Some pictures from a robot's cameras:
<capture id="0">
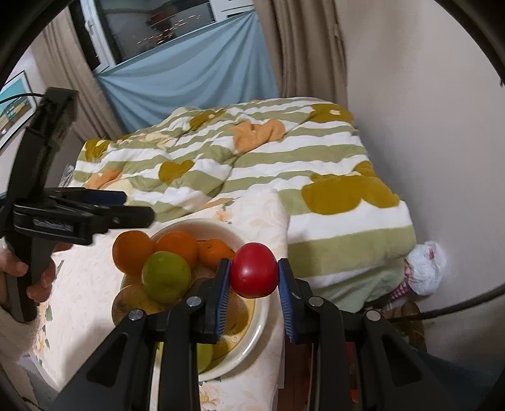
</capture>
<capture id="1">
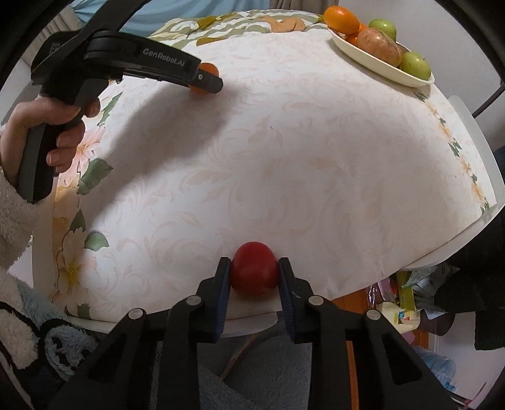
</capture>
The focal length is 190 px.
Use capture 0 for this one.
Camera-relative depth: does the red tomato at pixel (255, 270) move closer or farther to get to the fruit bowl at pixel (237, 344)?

farther

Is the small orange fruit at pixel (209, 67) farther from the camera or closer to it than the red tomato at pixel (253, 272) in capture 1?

farther

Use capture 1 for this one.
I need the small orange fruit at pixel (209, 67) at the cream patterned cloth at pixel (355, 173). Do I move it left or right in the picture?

right

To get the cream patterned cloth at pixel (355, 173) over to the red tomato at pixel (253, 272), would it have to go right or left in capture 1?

left

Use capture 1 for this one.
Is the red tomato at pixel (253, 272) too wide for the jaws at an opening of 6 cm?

no

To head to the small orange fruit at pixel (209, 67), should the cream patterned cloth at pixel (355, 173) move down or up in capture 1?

up

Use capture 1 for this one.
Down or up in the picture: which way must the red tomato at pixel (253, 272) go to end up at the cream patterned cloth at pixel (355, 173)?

up

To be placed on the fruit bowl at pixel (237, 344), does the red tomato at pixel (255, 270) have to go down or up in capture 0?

down

